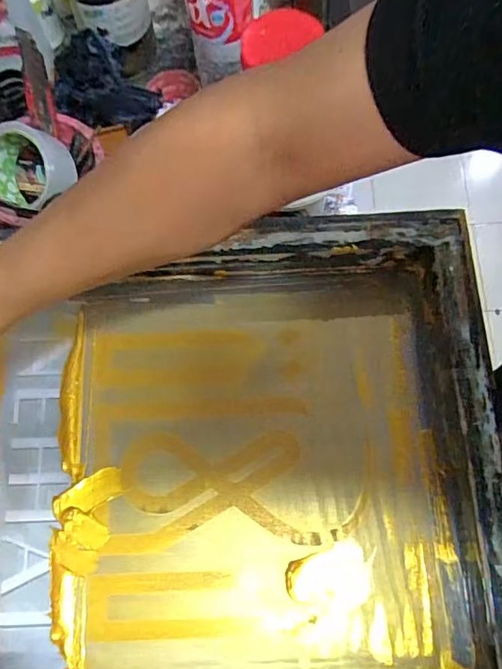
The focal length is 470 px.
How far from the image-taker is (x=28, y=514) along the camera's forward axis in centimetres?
39.7

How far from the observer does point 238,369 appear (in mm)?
456

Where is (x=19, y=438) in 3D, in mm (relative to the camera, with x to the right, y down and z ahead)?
(-219, 102, 427)

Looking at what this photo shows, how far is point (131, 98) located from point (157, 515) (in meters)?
0.572

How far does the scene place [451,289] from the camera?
44.8 centimetres

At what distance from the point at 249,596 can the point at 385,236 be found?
352 millimetres

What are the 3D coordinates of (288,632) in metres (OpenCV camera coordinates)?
(0.033, 0.254, 0.358)

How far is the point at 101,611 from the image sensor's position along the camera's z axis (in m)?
0.361

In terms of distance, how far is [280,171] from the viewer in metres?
0.290

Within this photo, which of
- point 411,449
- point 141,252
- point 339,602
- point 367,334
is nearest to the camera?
point 141,252

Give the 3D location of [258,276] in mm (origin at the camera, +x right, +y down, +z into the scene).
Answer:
(7, -52, 495)

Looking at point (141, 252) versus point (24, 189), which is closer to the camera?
point (141, 252)

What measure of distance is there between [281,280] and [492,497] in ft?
0.916

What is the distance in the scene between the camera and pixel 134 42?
801 millimetres

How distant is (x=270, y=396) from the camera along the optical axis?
1.460 ft

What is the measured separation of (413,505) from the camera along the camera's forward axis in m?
0.404

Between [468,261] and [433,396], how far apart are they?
5.10 inches

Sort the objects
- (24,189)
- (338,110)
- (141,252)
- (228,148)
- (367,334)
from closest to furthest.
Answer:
(338,110)
(228,148)
(141,252)
(367,334)
(24,189)

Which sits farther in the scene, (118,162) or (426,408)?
(426,408)

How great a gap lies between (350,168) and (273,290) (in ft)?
0.734

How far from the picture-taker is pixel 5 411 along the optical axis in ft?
1.434

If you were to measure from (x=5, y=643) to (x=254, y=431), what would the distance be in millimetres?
285
